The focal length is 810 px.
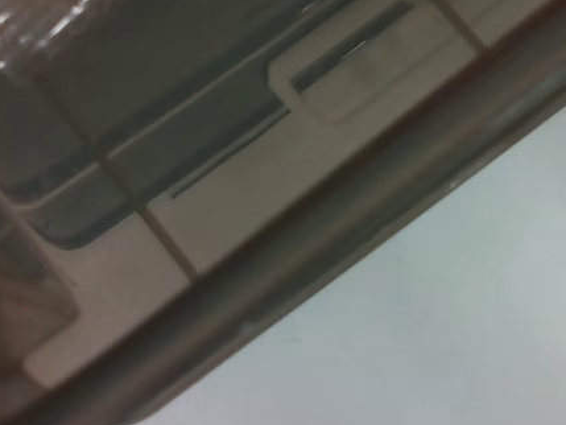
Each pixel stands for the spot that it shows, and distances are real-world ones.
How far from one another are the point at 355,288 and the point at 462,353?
0.024 metres

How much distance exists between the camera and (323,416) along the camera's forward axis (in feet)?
0.502

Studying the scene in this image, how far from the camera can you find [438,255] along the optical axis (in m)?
0.155

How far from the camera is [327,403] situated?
153mm

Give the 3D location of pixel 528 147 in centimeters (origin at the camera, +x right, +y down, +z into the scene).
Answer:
(4.7, -1.3, 15.6)

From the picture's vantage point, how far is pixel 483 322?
15.5 cm

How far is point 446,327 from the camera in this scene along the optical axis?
15.4 centimetres

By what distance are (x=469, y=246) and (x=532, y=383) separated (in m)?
0.028

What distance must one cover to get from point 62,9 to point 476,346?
3.89 inches

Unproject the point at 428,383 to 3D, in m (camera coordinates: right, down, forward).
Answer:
(0.027, 0.032, 0.154)

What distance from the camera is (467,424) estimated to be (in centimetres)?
15.4

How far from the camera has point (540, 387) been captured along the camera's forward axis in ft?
0.507

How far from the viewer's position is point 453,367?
0.154 meters

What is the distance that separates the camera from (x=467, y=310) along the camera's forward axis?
0.507 feet

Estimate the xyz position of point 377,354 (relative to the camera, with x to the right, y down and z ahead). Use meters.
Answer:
(0.018, 0.027, 0.154)

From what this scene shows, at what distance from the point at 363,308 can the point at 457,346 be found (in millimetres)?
19
